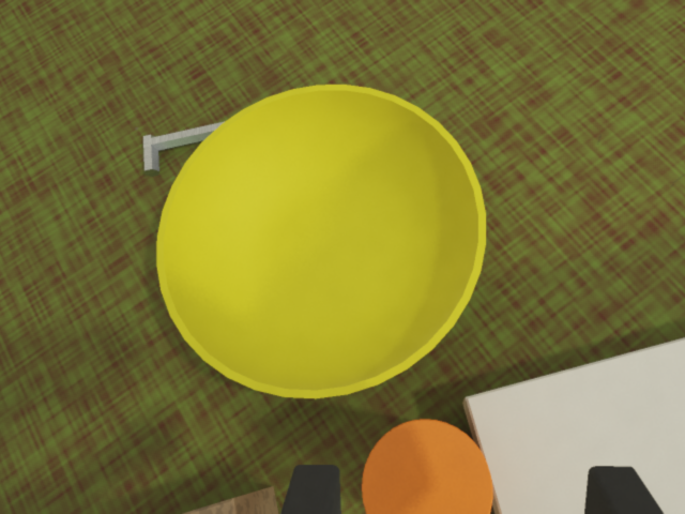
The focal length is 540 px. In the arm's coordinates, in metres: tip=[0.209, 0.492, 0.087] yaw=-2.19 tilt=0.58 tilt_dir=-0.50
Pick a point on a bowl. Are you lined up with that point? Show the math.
Bowl: pixel (321, 241)
Going straight down, the gripper lands at: (455, 482)
Error right in the picture ~ -0.057 m
Error up in the picture ~ 0.098 m
Picture right, in the arm's axes = (cos(yaw), sin(yaw)) = (cos(-2.19), sin(-2.19)) = (-0.580, -0.814)
Picture up, in the arm's axes = (-sin(yaw), cos(yaw)) = (0.814, -0.580)
Move = error right * picture right + error up * picture up = -0.057 * (-0.580, -0.814) + 0.098 * (0.814, -0.580) = (0.113, -0.010) m
New position = tip + move = (0.209, 0.492) + (0.113, -0.010) = (0.322, 0.482) m
Length of the move = sqrt(0.113**2 + (-0.010)**2) = 0.113 m
Lined up (within 0.02 m)? 0.113 >= 0.02, so no
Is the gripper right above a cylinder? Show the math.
Cylinder: pixel (426, 472)
Going straight down, the gripper lands at: (455, 482)
Error right in the picture ~ -0.007 m
Error up in the picture ~ 0.003 m
Picture right, in the arm's axes = (cos(yaw), sin(yaw)) = (cos(-2.19), sin(-2.19)) = (-0.580, -0.814)
Picture up, in the arm's axes = (-sin(yaw), cos(yaw)) = (0.814, -0.580)
Move = error right * picture right + error up * picture up = -0.007 * (-0.580, -0.814) + 0.003 * (0.814, -0.580) = (0.007, 0.004) m
New position = tip + move = (0.209, 0.492) + (0.007, 0.004) = (0.216, 0.496) m
Length of the move = sqrt(0.007**2 + 0.004**2) = 0.008 m
Lined up (within 0.02 m)? 0.008 < 0.02, so yes
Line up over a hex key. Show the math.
Hex key: pixel (170, 142)
Going straight down, the gripper lands at: (455, 482)
Error right in the picture ~ -0.138 m
Error up in the picture ~ 0.154 m
Picture right, in the arm's axes = (cos(yaw), sin(yaw)) = (cos(-2.19), sin(-2.19)) = (-0.580, -0.814)
Picture up, in the arm's axes = (-sin(yaw), cos(yaw)) = (0.814, -0.580)
Move = error right * picture right + error up * picture up = -0.138 * (-0.580, -0.814) + 0.154 * (0.814, -0.580) = (0.205, 0.023) m
New position = tip + move = (0.209, 0.492) + (0.205, 0.023) = (0.414, 0.515) m
Length of the move = sqrt(0.205**2 + 0.023**2) = 0.206 m
Lined up before moving (within 0.02 m)? 0.206 >= 0.02, so no
